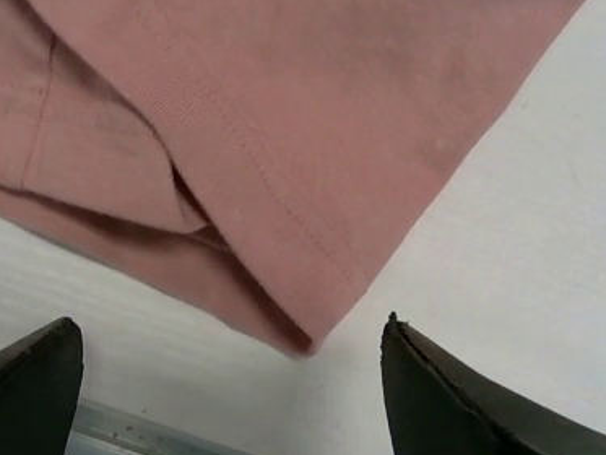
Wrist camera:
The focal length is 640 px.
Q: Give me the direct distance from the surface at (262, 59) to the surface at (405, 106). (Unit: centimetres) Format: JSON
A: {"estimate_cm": 4.2}
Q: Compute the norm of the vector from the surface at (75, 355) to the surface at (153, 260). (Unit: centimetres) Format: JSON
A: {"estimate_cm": 3.6}
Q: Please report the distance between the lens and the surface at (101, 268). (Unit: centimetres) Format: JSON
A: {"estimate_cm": 16.8}
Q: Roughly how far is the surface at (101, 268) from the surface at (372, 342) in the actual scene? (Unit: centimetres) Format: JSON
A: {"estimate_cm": 8.1}
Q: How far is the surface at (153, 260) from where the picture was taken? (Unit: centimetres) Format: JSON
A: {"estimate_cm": 16.8}
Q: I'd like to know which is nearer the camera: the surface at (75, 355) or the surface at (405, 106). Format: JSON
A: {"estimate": "surface at (75, 355)"}
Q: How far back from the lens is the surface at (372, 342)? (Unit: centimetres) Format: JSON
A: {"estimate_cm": 18.8}
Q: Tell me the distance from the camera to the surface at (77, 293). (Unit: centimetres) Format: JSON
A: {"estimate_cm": 16.6}
